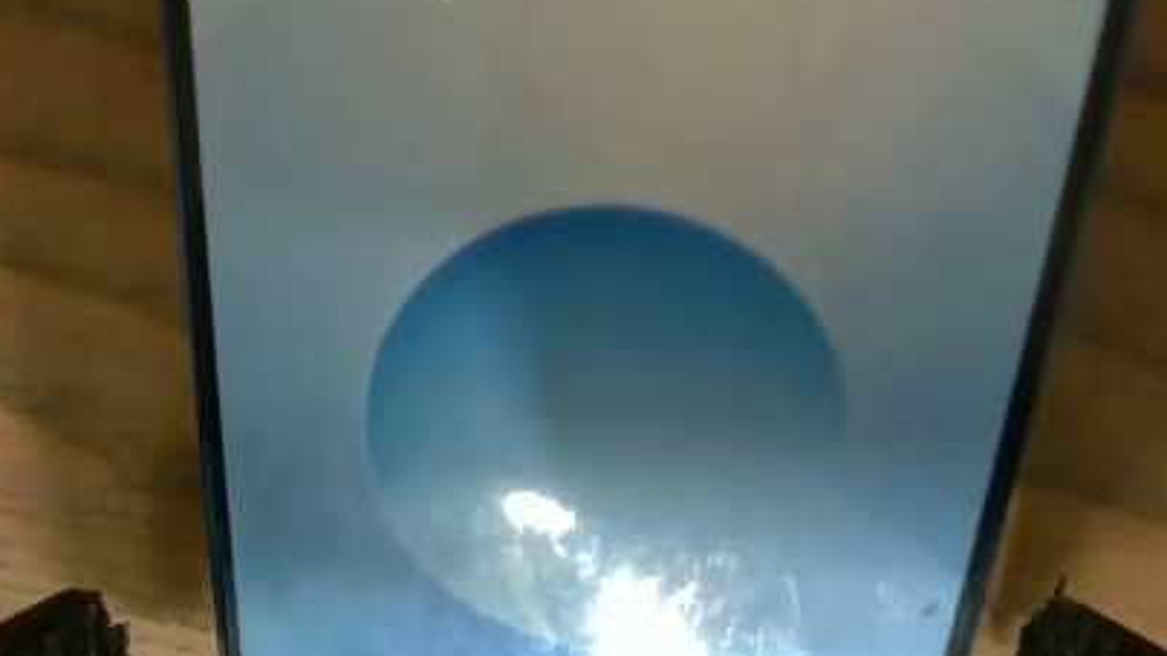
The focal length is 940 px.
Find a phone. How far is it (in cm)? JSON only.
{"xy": [642, 102], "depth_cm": 7.7}
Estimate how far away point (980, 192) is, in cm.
7.9
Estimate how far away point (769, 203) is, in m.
0.080
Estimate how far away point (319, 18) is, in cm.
7.5
